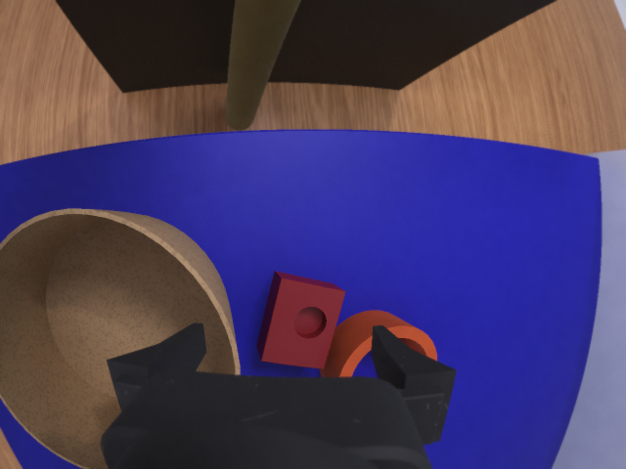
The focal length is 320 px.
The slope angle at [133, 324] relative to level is 0°.
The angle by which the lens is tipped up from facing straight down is 16°.
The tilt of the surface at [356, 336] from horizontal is 90°.
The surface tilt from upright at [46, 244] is 1°.
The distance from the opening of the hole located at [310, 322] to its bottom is 10 millimetres.
